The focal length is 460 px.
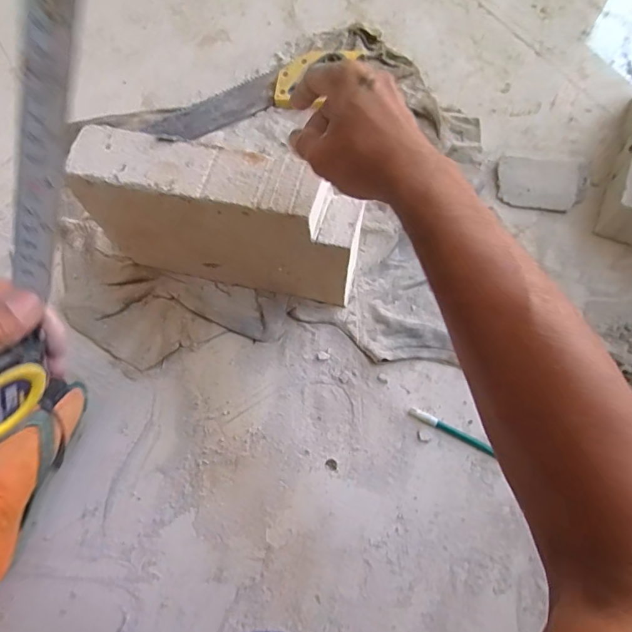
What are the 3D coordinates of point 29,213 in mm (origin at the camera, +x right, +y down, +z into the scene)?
(-149, -53, 238)

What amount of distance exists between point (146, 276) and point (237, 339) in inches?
6.59

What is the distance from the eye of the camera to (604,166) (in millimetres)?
707

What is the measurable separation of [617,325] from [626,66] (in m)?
0.490

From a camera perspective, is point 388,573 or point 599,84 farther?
point 599,84

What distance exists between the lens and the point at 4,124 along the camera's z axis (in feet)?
2.518

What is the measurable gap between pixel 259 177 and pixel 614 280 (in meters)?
0.523

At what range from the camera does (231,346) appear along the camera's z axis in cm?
63.1

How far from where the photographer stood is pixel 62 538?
548 mm

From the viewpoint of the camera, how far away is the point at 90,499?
0.565 m

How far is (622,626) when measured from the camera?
6.92 inches

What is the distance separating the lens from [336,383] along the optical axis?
612 mm

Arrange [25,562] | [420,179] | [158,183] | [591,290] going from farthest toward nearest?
1. [591,290]
2. [25,562]
3. [158,183]
4. [420,179]

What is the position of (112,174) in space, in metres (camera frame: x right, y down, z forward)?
(-0.219, -0.152, 0.492)

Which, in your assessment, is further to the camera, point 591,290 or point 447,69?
point 447,69

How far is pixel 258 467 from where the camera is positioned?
574 mm

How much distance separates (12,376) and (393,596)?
462 millimetres

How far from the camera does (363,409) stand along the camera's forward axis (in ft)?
1.953

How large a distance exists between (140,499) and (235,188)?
1.291ft

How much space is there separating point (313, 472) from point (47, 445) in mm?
315

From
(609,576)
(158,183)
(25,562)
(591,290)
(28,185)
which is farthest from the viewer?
(591,290)

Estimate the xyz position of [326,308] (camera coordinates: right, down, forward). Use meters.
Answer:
(0.015, -0.011, 0.636)
